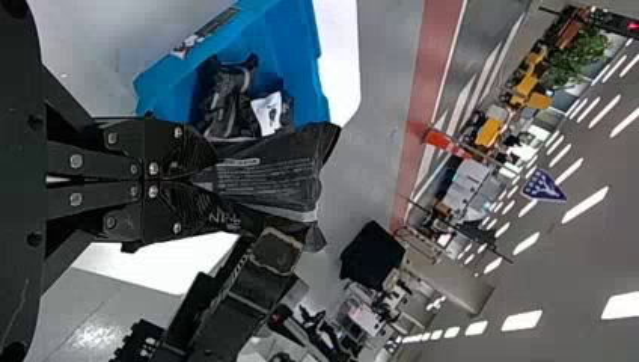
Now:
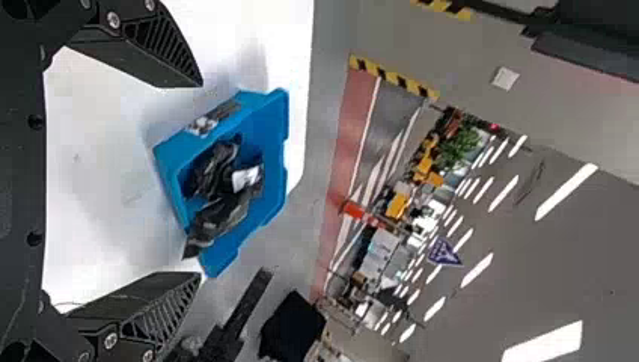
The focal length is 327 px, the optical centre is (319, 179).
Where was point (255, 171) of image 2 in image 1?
[278, 100]
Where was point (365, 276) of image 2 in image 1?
[449, 207]
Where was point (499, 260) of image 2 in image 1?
[615, 195]
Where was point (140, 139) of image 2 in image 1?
[114, 73]
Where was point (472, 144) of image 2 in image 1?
[596, 53]
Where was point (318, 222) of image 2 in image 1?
[397, 153]
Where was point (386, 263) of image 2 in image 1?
[473, 194]
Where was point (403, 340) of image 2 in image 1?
[487, 272]
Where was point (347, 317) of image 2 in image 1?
[428, 247]
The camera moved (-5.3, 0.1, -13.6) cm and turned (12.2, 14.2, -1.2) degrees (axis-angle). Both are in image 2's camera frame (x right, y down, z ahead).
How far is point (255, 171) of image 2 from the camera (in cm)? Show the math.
Match in image 1: (278, 100)
Lens distortion: small
Without the rotation = (278, 100) rotated by (-12.2, -14.2, 1.2) degrees = (195, 167)
Disparity in x = 195 - 255 = -60 px
Pixels from centre = 195 - 319 = -124 px
Depth = (focal length × move right - pixels from centre × move ahead) / disparity = (327 × (-5.3) - (-124) × (-13.6)) / (-60) = (-1733.1 - 1686.4) / (-60) = -3419.5 / (-60) = 57.0 cm
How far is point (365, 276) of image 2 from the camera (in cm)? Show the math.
Match in image 1: (449, 207)
Lens distortion: small
Without the rotation = (449, 207) rotated by (-12.2, -14.2, 1.2) degrees = (364, 278)
Disparity in y = 278 - 276 = 2 px, too small to triangulate
Depth ≈ 812.4 cm
